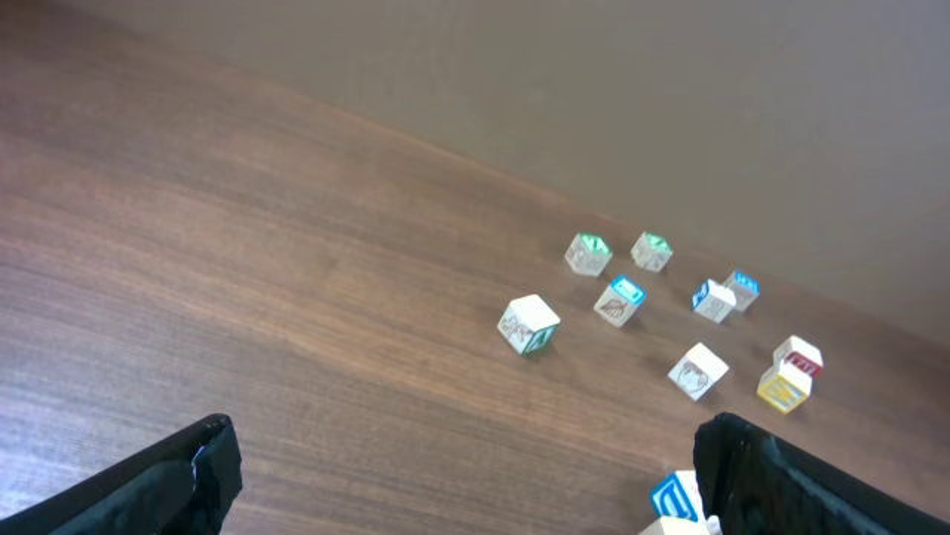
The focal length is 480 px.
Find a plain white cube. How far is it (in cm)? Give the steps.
Location: (701, 369)
Edges: (680, 388), (714, 355)
Apparent span = √((714 − 680)² + (388 − 355)²) = 47 px
Physical span ≈ 3.9 cm
Depth = focal length × physical span / apparent span = 480 × 3.9 / 47 = 39.8 cm
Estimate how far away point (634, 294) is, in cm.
43.2
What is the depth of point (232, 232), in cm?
35.5
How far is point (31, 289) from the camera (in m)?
0.263
